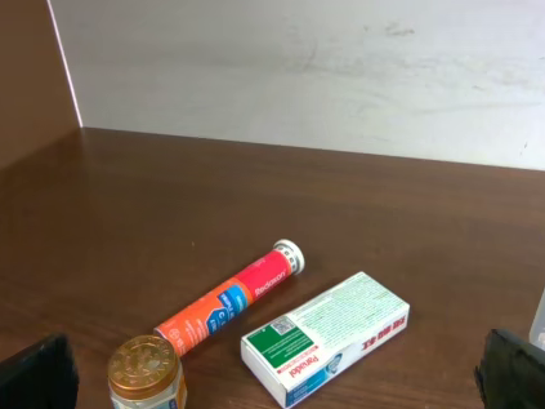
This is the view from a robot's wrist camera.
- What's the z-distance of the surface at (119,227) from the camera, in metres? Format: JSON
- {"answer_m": 0.464}
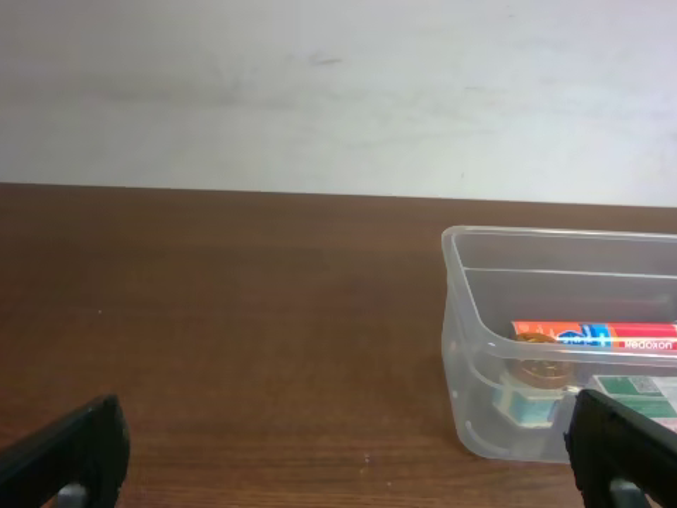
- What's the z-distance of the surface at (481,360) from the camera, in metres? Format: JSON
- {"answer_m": 0.231}
